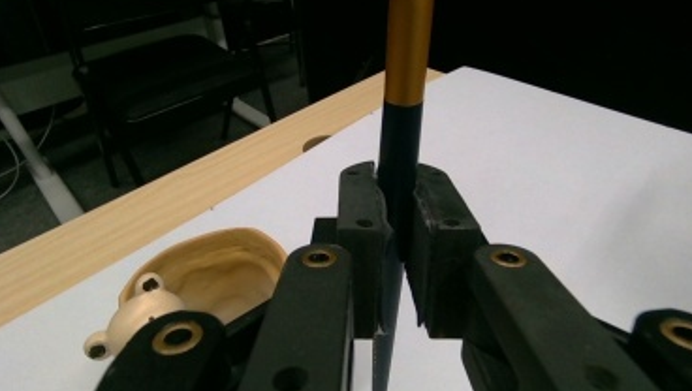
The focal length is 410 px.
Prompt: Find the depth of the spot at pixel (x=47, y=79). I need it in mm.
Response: 1298 millimeters

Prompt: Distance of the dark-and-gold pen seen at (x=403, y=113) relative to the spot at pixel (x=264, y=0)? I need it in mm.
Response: 1846 millimeters

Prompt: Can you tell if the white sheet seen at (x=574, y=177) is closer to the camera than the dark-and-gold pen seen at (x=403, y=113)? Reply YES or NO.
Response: NO

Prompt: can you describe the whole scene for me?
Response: a black gripper is holding a dark and gold stick-like object upright over a white surface with a light wood edge. to the left there's a tan bowl-like thing with two round, eye-like knobs on it. a dark folding chair stands in the background.

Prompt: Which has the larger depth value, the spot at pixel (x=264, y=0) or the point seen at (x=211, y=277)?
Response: The spot at pixel (x=264, y=0)

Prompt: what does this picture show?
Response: black gripper fingers holding a dark and gold rod above a white tabletop, with a tan bowl-shaped object that has bulging eyes sitting on the left.

